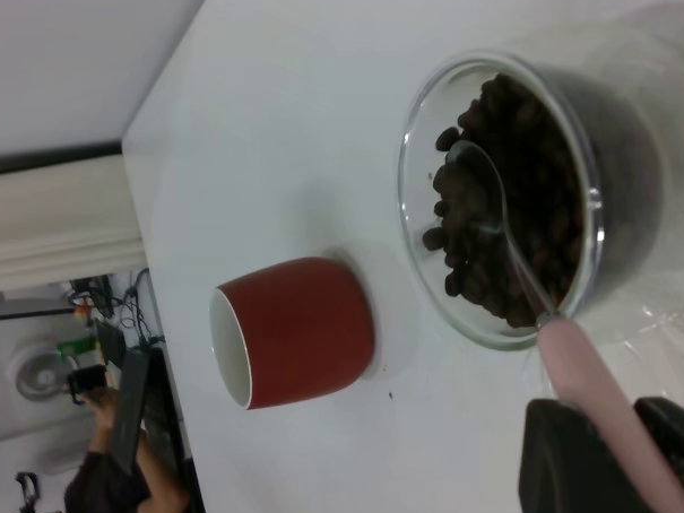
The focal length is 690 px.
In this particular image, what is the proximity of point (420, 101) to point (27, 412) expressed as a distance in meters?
3.194

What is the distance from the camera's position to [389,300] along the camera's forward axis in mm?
422

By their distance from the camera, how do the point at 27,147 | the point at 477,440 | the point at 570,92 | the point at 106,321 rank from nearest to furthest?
the point at 570,92
the point at 477,440
the point at 27,147
the point at 106,321

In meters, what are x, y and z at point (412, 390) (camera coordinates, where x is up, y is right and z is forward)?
(-0.082, 0.043, 0.421)

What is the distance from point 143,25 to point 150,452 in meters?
1.454

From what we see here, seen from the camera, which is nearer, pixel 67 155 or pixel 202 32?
pixel 202 32

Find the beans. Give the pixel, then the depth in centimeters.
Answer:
[527,211], 21.2 centimeters

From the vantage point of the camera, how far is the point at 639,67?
242 millimetres

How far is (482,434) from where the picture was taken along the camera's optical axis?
368 millimetres

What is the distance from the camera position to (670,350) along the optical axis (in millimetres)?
255

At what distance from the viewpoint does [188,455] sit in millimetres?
1476

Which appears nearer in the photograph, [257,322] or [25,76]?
[257,322]

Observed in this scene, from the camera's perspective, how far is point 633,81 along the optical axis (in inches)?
9.64

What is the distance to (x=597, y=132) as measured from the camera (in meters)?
0.195

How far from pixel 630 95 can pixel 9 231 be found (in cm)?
92.7

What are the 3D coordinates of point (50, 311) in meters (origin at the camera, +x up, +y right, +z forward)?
(-0.182, -0.964, 2.270)

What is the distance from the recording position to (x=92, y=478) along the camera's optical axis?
2193 millimetres

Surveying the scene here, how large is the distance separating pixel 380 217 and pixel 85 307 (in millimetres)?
2173
